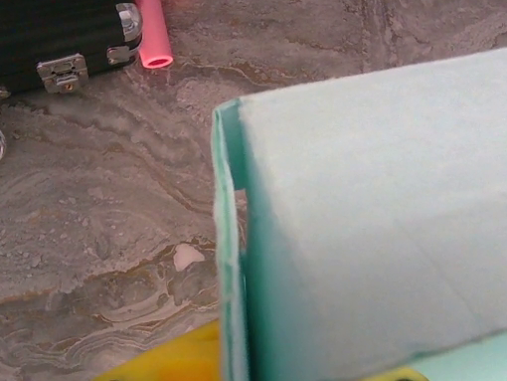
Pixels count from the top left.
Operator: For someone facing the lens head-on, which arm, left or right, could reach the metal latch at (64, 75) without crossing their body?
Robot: Right
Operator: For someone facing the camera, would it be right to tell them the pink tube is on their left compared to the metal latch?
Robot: Yes
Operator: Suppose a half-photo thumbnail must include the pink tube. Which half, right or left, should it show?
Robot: Left
